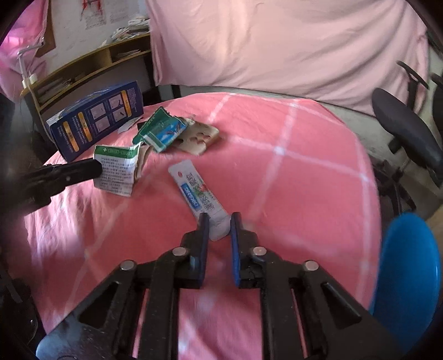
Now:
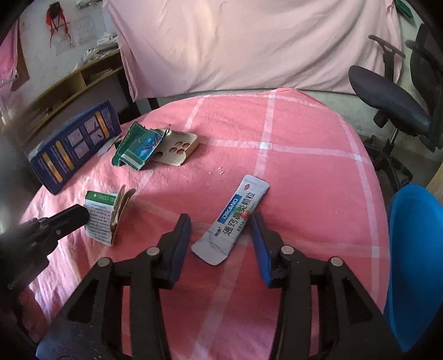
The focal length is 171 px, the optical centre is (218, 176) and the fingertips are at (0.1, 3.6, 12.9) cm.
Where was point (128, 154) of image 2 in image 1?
[150, 136]
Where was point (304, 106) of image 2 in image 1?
[322, 120]
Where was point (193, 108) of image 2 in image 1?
[217, 103]
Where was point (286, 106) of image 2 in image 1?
[306, 117]
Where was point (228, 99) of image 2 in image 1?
[253, 101]
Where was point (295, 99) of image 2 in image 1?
[315, 112]
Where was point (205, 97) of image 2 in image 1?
[231, 94]
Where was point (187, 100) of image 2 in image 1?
[212, 94]
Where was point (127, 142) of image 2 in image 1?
[150, 124]
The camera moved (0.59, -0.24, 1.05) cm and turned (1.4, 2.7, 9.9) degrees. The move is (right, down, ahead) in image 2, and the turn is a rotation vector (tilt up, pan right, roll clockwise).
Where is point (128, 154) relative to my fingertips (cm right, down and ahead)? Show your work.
In image 1: (150, 136)
Lens distortion: too large to triangulate
Estimated depth ≈ 17.9 cm
Right of the camera ≈ -10.5 cm
Down from the camera ≈ -2.6 cm
From the fingertips = (right, down, depth) − fingertips = (-10.5, -2.6, 17.9) − (0.1, 3.6, 12.9) = (-10.6, -6.2, 5.0) cm
If I closed now, would that point be between the fingertips? no
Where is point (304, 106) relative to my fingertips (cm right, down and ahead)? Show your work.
In image 1: (322, 120)
Lens distortion: too large to triangulate
Estimated depth ≈ 19.7 cm
Right of the camera ≈ 11.7 cm
Down from the camera ≈ -9.7 cm
From the fingertips = (right, down, depth) − fingertips = (11.7, -9.7, 19.7) − (0.1, 3.6, 12.9) = (11.6, -13.3, 6.8) cm
If I closed now, would that point be between the fingertips? no
